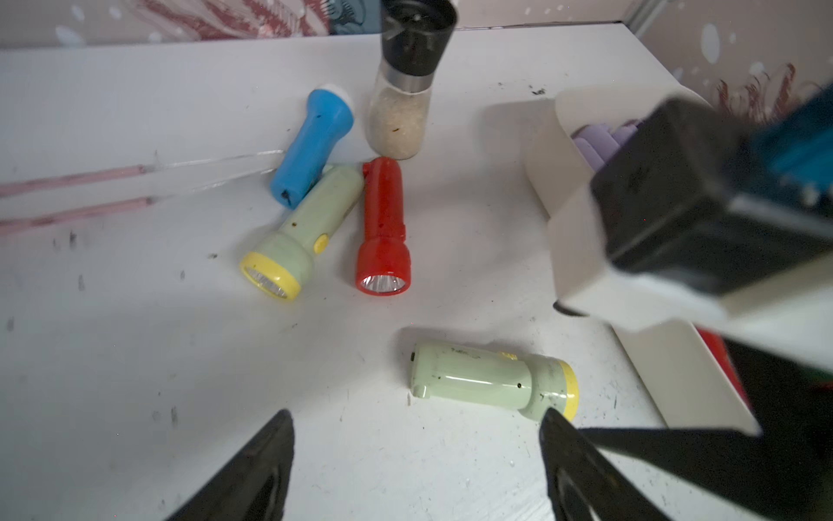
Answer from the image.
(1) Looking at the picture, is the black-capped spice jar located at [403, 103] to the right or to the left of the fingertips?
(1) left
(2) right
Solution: 1
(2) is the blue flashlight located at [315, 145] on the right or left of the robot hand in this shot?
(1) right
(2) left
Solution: 2
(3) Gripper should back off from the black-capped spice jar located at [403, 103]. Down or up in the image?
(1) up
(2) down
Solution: 2
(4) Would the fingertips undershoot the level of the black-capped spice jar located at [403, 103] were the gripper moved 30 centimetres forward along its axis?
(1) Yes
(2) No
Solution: 2
